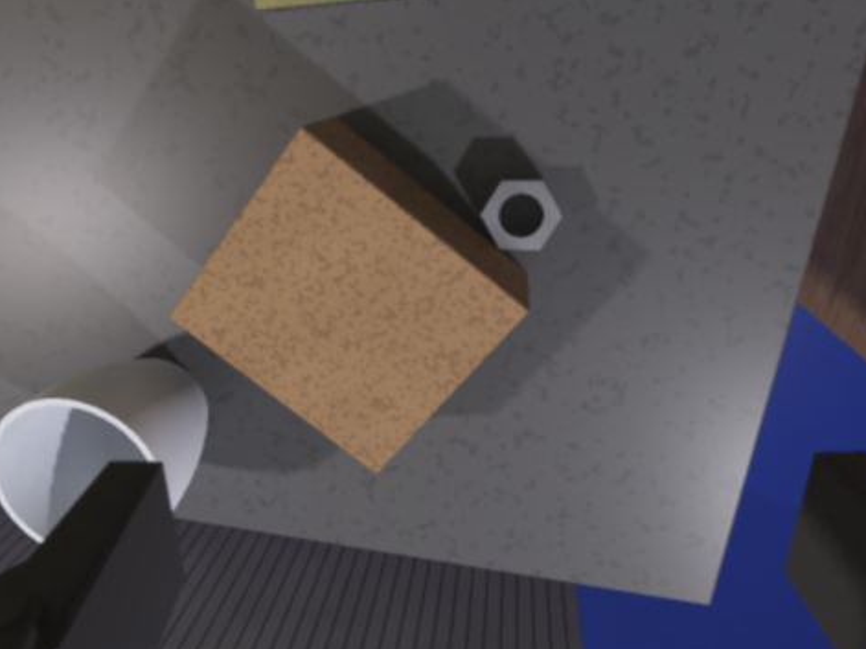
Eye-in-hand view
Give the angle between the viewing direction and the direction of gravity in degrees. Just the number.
22
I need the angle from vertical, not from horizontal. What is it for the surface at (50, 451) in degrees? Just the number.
9
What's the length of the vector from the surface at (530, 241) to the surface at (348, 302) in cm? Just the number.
8.9
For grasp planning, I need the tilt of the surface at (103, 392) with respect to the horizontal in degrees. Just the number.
87
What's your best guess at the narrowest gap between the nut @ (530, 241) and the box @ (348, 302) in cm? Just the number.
0.4
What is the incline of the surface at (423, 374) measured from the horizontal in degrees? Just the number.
0
